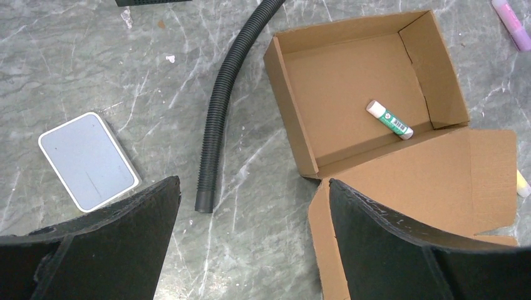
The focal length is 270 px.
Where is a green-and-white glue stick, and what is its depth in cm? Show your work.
Position in the image: (377, 109)
Opposite edges: (369, 103), (410, 136)
Apparent size = sqrt((410 - 369)^2 + (136 - 103)^2) = 53 px
Actual size: about 8.4 cm
Depth = focal length * actual size / apparent size = 270 * 8.4 / 53 = 42.8 cm
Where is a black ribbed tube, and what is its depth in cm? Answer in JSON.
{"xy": [216, 130], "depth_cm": 34.9}
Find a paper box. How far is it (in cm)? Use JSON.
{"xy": [345, 62], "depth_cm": 42.5}
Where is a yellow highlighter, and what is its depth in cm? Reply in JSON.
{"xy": [524, 185], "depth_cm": 47.5}
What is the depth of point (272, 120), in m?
0.390
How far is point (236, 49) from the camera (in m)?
0.366
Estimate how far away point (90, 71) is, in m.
0.341
